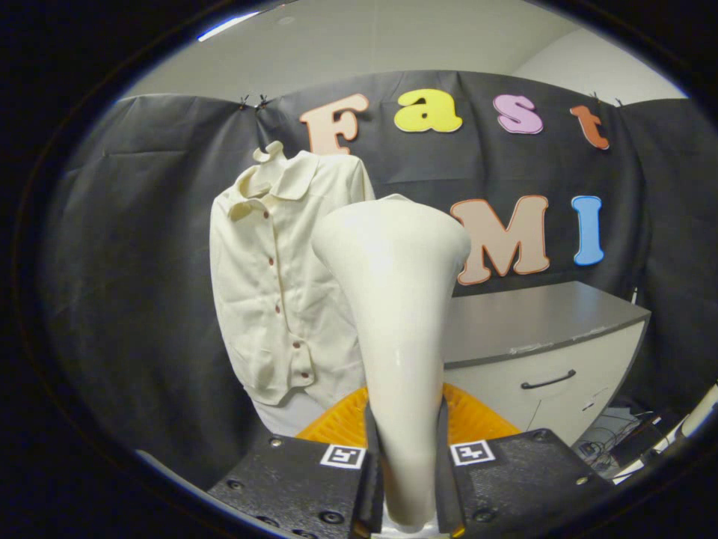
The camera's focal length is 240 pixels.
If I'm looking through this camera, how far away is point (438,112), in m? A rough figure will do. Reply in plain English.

Seen from the camera, point (438,112) lies at a depth of 0.63 metres.

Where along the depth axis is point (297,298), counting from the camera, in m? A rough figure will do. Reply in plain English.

Point (297,298) lies at roughly 0.43 metres from the camera.

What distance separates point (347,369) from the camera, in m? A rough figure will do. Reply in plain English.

The range from the camera to point (347,369) is 0.41 metres.

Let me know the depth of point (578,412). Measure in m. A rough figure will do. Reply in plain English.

As far as I can tell, point (578,412) is 0.26 metres from the camera.

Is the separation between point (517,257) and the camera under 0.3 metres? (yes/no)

No.

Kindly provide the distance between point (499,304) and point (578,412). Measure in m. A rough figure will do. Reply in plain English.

The real-world distance between point (499,304) and point (578,412) is approximately 0.39 metres.

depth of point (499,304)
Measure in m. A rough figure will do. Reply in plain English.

Point (499,304) lies at roughly 0.49 metres from the camera.

